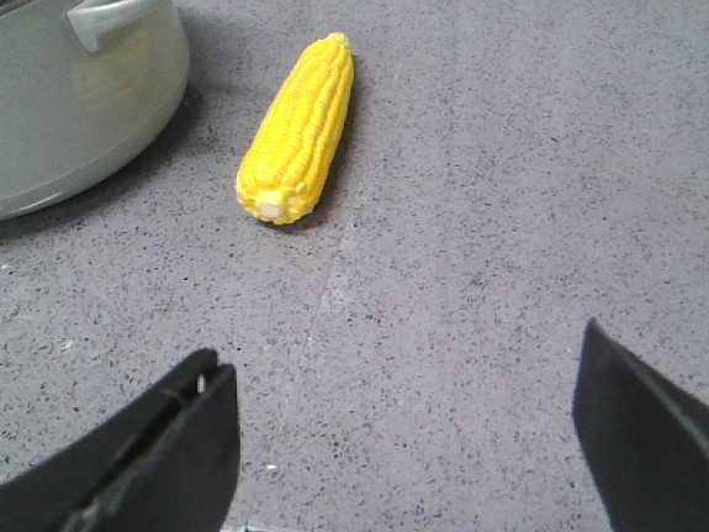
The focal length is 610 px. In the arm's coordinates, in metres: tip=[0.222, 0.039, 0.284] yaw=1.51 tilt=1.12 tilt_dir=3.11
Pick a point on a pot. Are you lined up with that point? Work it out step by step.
Pot: pixel (94, 68)
Where the gripper would land if lowered straight down: below the picture
Error right in the picture ≈ -0.173 m
Error up in the picture ≈ 0.239 m
Picture right, in the arm's axes = (cos(yaw), sin(yaw)) = (cos(1.51), sin(1.51)) = (0.061, 0.998)
Picture up, in the arm's axes = (-sin(yaw), cos(yaw)) = (-0.998, 0.061)
Move = error right × picture right + error up × picture up = -0.173 × (0.061, 0.998) + 0.239 × (-0.998, 0.061) = (-0.249, -0.158) m
Target = tip + move = (0.222, 0.039) + (-0.249, -0.158) = (-0.027, -0.119) m
Distance to move = √((-0.249)² + (-0.158)²) = 0.295 m
Lined up (within 0.02 m)? 0.295 ≥ 0.02, so no
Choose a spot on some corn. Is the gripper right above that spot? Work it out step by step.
Corn: pixel (284, 170)
Where the gripper would land if lowered straight down: below the picture
Error right in the picture ≈ -0.072 m
Error up in the picture ≈ 0.201 m
Picture right, in the arm's axes = (cos(yaw), sin(yaw)) = (cos(1.51), sin(1.51)) = (0.061, 0.998)
Picture up, in the arm's axes = (-sin(yaw), cos(yaw)) = (-0.998, 0.061)
Move = error right × picture right + error up × picture up = -0.072 × (0.061, 0.998) + 0.201 × (-0.998, 0.061) = (-0.205, -0.060) m
Target = tip + move = (0.222, 0.039) + (-0.205, -0.060) = (0.017, -0.021) m
Distance to move = √((-0.205)² + (-0.060)²) = 0.214 m
Lined up (within 0.02 m)? 0.214 ≥ 0.02, so no
